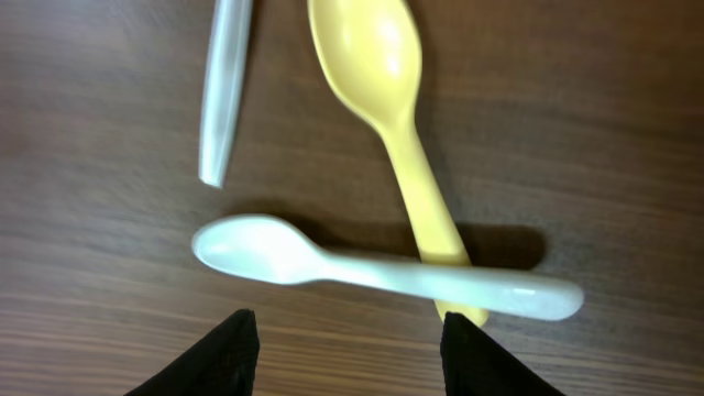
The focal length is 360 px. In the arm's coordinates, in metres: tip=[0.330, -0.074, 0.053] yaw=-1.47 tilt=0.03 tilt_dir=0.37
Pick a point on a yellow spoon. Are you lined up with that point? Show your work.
Yellow spoon: pixel (365, 34)
Spot straight below the gripper: (350, 220)
Gap right in the image ≈ 0.004 m
Gap up in the image ≈ 0.072 m
Image right, in the arm's axes = (cos(yaw), sin(yaw)) = (cos(-1.47), sin(-1.47)) = (0.101, -0.995)
Image up, in the arm's axes = (-sin(yaw), cos(yaw)) = (0.995, 0.101)
Move = gap right × image right + gap up × image up = 0.004 × (0.101, -0.995) + 0.072 × (0.995, 0.101) = (0.072, 0.003) m
Target = tip + move = (0.330, -0.074) + (0.072, 0.003) = (0.402, -0.071) m
Distance to move = √(0.072² + 0.003²) = 0.072 m
Lined up (within 0.02 m)? 0.072 ≥ 0.02, so no
